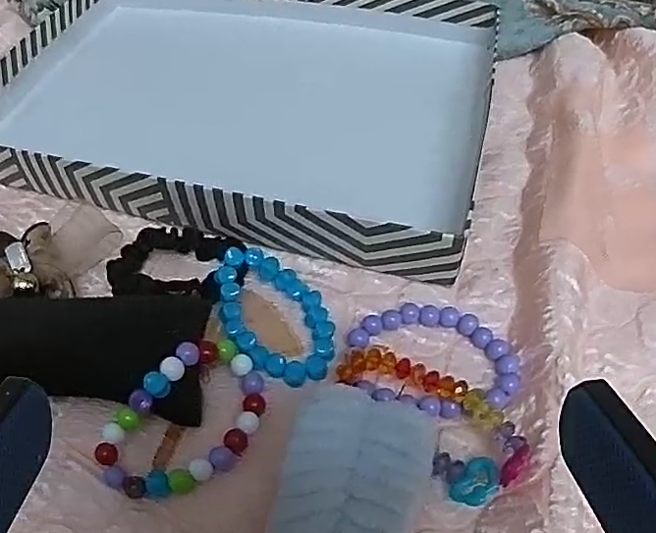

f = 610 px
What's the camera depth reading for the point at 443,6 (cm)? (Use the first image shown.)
40.0
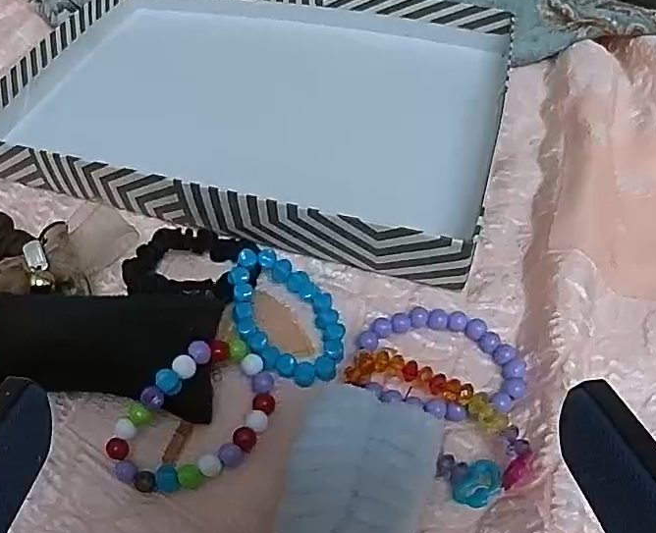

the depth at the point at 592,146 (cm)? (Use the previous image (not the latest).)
31.4
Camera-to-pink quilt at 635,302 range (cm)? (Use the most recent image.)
27.1
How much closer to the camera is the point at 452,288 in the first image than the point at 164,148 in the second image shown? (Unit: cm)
7.4
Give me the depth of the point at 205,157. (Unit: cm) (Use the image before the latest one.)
34.3
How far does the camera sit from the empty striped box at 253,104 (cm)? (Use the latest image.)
38.4
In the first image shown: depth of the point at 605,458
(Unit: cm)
9.2
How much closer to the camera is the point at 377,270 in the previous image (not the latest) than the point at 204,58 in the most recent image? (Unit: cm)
13.3
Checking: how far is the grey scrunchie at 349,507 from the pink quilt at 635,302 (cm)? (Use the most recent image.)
17.9
